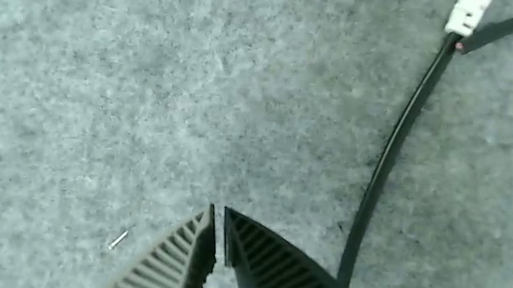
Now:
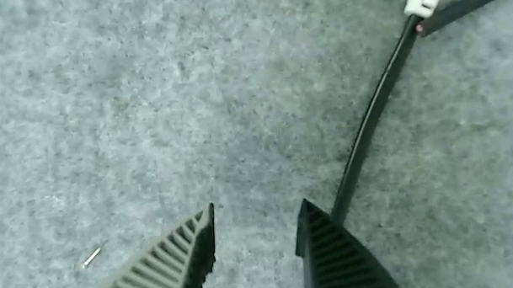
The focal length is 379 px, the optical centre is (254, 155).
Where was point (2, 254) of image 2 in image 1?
[30, 229]
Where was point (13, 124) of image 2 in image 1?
[53, 102]
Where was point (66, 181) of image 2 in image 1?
[100, 163]
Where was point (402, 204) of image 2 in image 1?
[424, 213]
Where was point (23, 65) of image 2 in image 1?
[69, 45]
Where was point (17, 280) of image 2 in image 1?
[42, 256]
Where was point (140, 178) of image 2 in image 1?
[173, 166]
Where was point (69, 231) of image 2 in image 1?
[98, 212]
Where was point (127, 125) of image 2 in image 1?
[166, 114]
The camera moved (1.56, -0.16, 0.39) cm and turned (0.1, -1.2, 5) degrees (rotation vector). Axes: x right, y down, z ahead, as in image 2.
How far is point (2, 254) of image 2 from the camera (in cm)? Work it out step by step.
In image 1: (30, 229)
Lens distortion: small
With the camera's turn undone = (30, 229) rotated by (-0.1, 1.2, -5) degrees = (48, 247)
Disparity in x = 48 - 2 = 46 px
Pixels from centre = 48 - 254 = -206 px
Depth = (focal length * move right - pixels from centre * move ahead) / disparity = (379 * 1.56 - (-206) * 0.39) / 46 = (591.24 - (-80.34)) / 46 = 671.58 / 46 = 14.6 cm
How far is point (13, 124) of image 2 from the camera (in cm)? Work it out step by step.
In image 1: (53, 102)
Lens distortion: small
With the camera's turn undone = (53, 102) rotated by (-0.1, 1.2, -5) degrees = (59, 120)
Disparity in x = 59 - 13 = 46 px
Pixels from centre = 59 - 254 = -195 px
Depth = (focal length * move right - pixels from centre * move ahead) / disparity = (379 * 1.56 - (-195) * 0.39) / 46 = (591.24 - (-76.05)) / 46 = 667.29 / 46 = 14.5 cm
